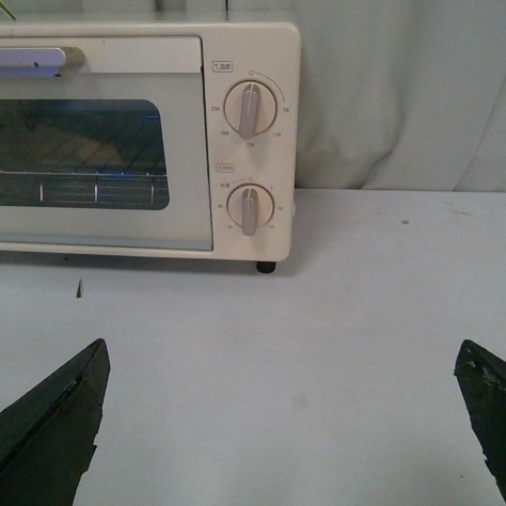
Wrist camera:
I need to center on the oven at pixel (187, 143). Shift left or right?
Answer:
Left.
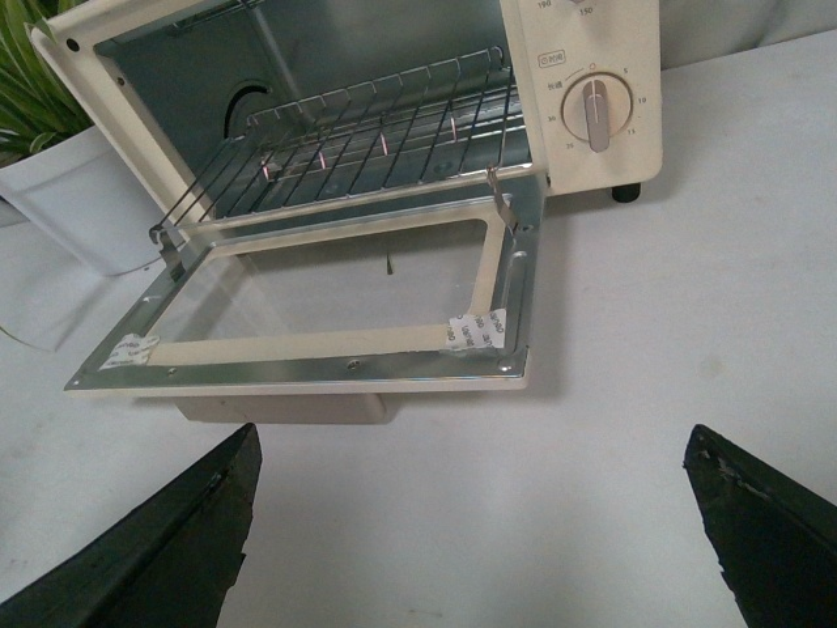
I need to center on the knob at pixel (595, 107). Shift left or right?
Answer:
Right.
